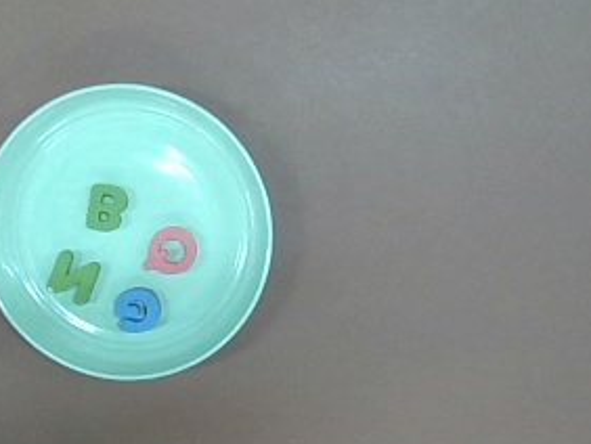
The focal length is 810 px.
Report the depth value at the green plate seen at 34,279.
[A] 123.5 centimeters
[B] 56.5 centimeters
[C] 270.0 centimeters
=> B
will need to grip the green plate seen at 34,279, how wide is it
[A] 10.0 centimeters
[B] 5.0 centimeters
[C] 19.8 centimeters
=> C
